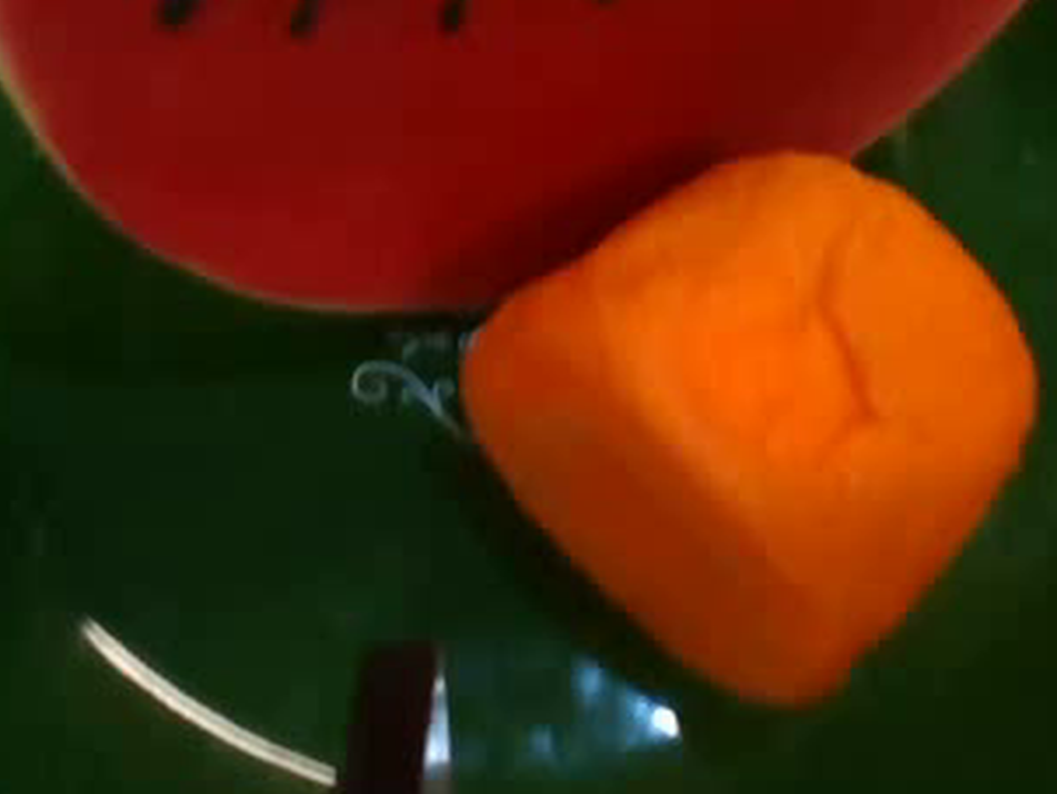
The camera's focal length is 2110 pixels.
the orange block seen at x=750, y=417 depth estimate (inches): 9.5
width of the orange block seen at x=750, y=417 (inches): 2.6
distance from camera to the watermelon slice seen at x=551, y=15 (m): 0.256
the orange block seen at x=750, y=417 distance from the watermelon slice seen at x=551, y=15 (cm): 5.5
